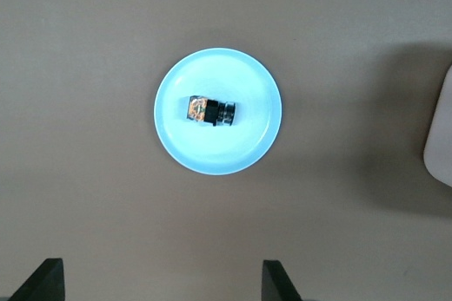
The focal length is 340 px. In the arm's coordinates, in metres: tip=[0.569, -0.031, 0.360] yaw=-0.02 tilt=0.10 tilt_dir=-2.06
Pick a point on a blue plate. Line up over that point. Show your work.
Blue plate: pixel (221, 74)
Where the gripper would land: (188, 150)
Offset right in the image ~ 0.052 m
Offset up in the image ~ 0.114 m
Image right, in the arm's axes = (cos(yaw), sin(yaw)) = (cos(-0.02), sin(-0.02)) = (1.000, -0.020)
Image up, in the arm's axes = (-sin(yaw), cos(yaw)) = (0.020, 1.000)
Move = offset right * image right + offset up * image up = 0.052 * (1.000, -0.020) + 0.114 * (0.020, 1.000) = (0.054, 0.113) m
Target = tip + move = (0.569, -0.031) + (0.054, 0.113) = (0.623, 0.082) m
Distance to move = sqrt(0.054**2 + 0.113**2) = 0.125 m
Lined up before the move (within 0.02 m)? 0.125 >= 0.02, so no
